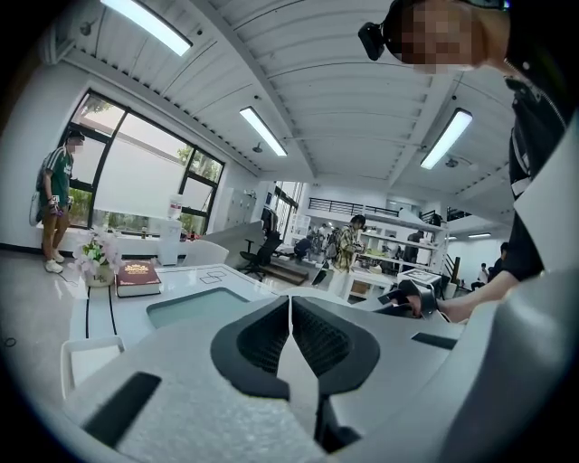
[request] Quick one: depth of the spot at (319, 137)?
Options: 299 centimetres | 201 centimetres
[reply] 201 centimetres
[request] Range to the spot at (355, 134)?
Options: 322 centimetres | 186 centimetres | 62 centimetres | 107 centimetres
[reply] 186 centimetres
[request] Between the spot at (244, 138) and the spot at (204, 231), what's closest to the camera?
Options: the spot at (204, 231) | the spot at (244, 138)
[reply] the spot at (244, 138)
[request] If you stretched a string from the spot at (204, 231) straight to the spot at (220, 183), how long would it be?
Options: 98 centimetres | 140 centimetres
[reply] 140 centimetres
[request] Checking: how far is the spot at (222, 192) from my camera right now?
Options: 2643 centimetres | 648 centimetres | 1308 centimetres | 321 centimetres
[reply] 321 centimetres
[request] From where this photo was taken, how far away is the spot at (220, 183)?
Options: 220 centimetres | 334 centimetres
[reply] 334 centimetres
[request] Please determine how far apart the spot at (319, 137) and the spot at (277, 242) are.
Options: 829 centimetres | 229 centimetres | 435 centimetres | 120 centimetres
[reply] 229 centimetres
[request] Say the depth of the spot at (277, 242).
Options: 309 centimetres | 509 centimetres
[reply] 309 centimetres
